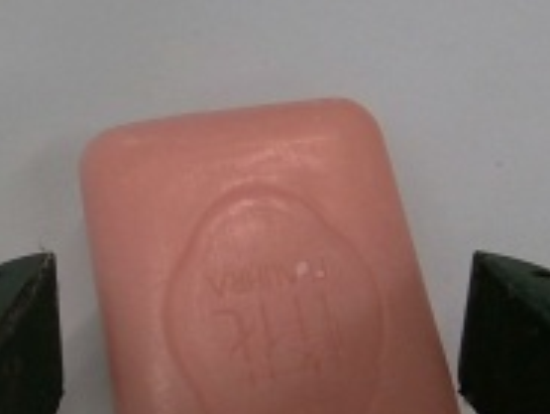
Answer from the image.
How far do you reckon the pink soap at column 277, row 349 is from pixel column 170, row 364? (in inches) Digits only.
0.7
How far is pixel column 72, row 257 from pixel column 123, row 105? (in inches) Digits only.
1.4
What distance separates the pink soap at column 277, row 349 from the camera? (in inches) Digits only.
3.9
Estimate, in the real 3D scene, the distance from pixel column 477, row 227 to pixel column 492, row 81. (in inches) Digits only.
1.4
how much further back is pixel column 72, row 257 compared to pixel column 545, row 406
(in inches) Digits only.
1.7
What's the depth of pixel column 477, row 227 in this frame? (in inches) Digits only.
5.6
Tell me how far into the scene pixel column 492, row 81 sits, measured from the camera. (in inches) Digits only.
6.1
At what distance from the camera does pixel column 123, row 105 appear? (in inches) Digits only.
5.4
